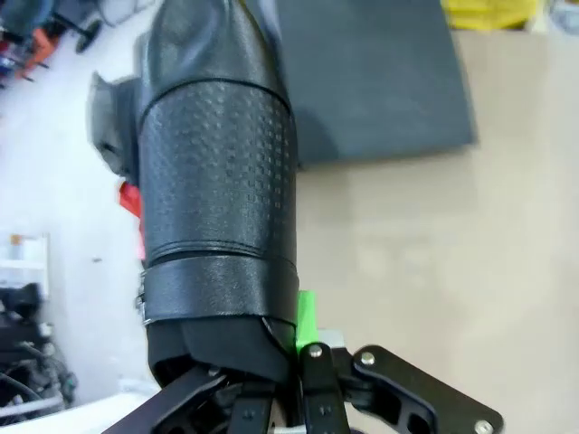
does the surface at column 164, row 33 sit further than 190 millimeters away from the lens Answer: nope
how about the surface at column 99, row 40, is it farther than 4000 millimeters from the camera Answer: nope
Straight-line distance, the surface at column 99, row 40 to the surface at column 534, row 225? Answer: 3058 millimeters
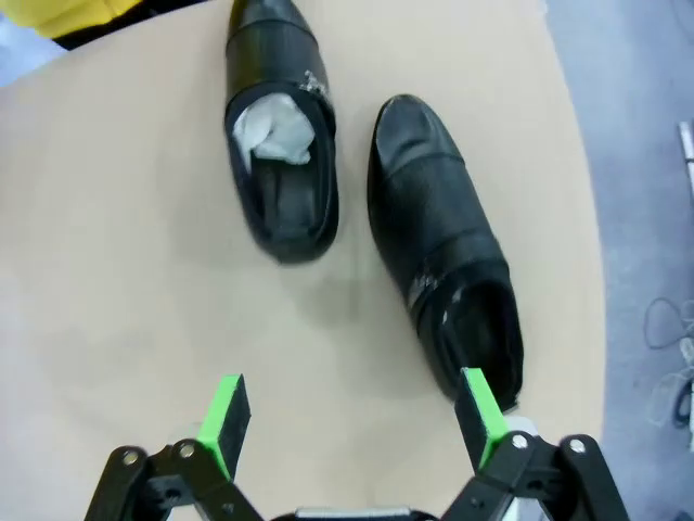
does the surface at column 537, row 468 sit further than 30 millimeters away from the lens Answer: yep
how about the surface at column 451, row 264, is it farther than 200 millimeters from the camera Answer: yep
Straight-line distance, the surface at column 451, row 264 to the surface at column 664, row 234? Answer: 1710 millimeters
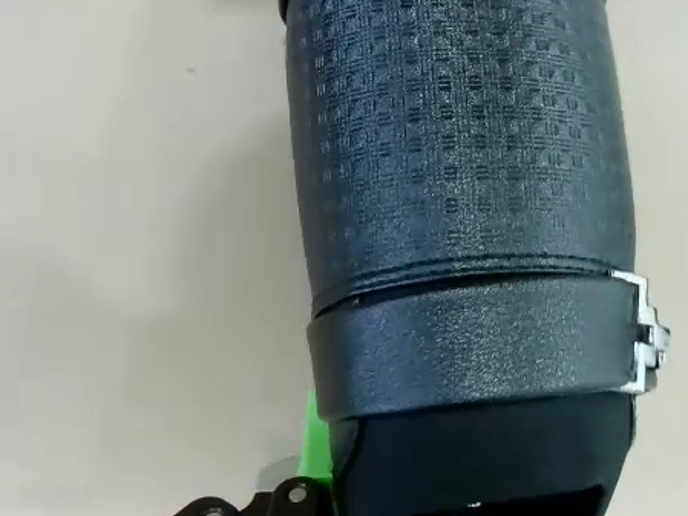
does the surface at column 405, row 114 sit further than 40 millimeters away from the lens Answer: yep
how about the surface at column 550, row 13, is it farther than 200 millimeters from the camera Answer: nope
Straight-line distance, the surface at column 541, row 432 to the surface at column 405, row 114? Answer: 58 millimeters
